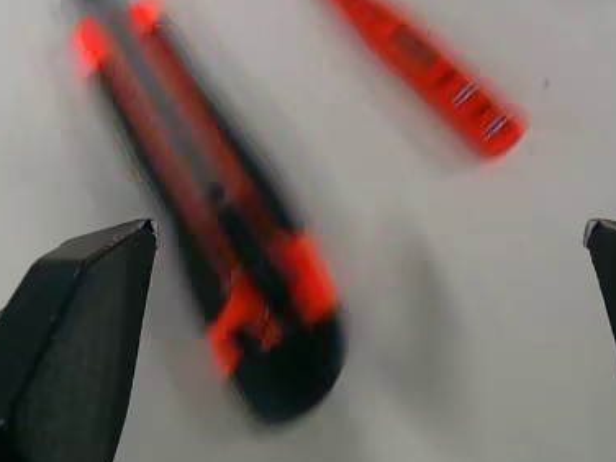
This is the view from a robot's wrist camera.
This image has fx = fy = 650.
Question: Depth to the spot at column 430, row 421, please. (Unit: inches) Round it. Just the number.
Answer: 7

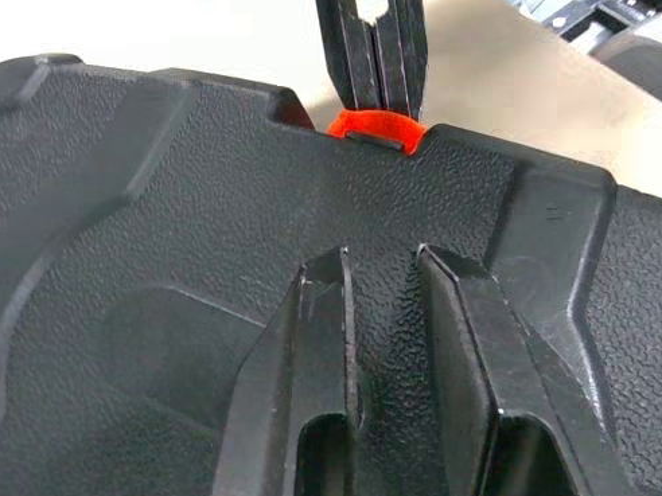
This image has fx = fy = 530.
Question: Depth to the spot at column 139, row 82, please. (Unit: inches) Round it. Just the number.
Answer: 6

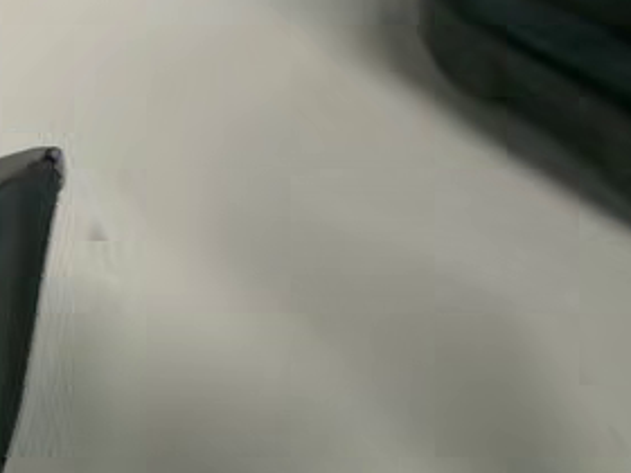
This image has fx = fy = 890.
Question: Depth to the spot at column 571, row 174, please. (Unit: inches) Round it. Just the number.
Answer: 6

